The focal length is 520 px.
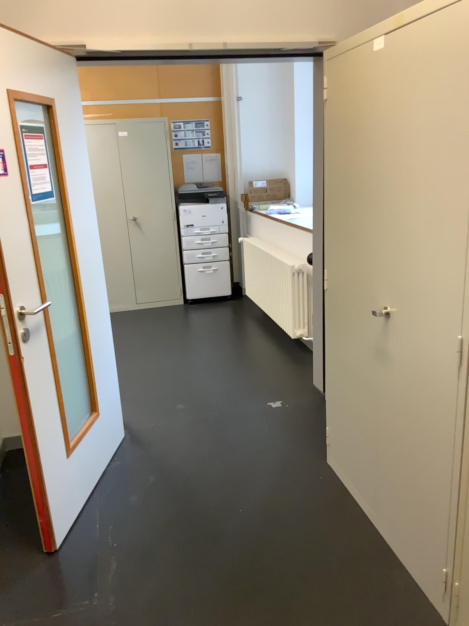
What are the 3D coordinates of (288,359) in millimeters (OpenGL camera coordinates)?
(422, -410, -3994)

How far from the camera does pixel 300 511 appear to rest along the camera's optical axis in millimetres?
2270

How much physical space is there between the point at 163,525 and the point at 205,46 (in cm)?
229

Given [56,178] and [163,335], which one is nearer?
[56,178]

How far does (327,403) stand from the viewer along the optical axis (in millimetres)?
2465

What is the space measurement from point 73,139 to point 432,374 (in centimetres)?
181

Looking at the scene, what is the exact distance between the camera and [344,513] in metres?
2.23

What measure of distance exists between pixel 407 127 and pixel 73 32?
170 centimetres

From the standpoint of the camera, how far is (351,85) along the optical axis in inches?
74.4

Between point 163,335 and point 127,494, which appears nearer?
point 127,494

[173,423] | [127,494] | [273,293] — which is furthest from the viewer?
[273,293]

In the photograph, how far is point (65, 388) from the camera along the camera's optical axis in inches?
89.1

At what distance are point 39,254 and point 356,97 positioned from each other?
132cm

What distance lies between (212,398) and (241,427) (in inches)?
17.5

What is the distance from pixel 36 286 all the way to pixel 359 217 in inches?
49.1

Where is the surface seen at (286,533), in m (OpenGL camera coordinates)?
(0.22, -0.94, -2.14)

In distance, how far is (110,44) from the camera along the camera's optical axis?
254 centimetres

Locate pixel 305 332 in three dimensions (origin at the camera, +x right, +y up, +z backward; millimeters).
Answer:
(499, -183, -3600)

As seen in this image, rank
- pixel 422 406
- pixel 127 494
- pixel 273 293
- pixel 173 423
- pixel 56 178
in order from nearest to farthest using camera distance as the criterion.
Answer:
pixel 422 406 → pixel 56 178 → pixel 127 494 → pixel 173 423 → pixel 273 293

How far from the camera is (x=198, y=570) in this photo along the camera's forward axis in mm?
1983

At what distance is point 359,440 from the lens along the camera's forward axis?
2209 millimetres

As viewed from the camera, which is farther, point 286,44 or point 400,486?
point 286,44

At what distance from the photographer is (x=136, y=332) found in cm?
473
